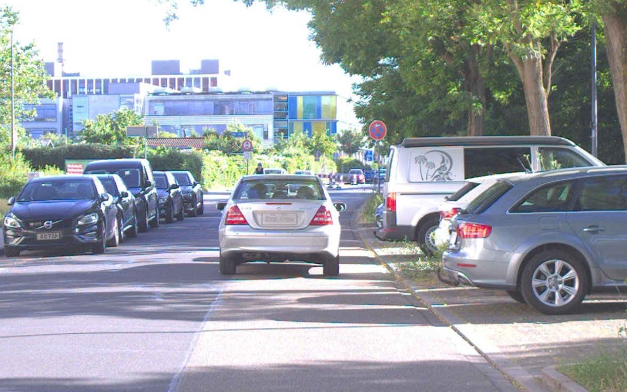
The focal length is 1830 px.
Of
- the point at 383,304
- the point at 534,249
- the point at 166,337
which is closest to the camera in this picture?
the point at 166,337

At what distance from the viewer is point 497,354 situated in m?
15.0

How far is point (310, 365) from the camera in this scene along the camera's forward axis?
13801 mm

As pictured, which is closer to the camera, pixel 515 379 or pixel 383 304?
pixel 515 379

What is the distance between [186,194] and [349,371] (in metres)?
38.3

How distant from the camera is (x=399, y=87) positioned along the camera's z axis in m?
64.7

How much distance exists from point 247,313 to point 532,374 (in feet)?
18.1

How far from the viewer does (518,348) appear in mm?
15475

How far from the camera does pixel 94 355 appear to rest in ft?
46.8

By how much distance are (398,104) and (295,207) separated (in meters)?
41.3

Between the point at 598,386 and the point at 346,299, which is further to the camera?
the point at 346,299

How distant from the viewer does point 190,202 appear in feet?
170

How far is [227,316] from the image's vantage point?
59.9 ft

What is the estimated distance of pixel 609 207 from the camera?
61.5 ft

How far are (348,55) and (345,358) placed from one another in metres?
33.1

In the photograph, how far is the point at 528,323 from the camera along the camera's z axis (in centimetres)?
1784

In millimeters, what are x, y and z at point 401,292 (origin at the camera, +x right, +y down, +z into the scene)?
(1069, 1164, 22368)

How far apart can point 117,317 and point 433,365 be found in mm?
4816

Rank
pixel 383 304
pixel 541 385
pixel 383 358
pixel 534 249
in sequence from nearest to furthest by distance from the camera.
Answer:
pixel 541 385 → pixel 383 358 → pixel 534 249 → pixel 383 304

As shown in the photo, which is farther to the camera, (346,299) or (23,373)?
(346,299)

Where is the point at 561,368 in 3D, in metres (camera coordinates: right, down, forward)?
(1.85, 1.28, 13.80)

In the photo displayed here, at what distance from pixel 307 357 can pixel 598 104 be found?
48.8 metres

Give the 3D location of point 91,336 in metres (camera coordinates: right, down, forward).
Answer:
(-1.93, 1.22, 15.87)
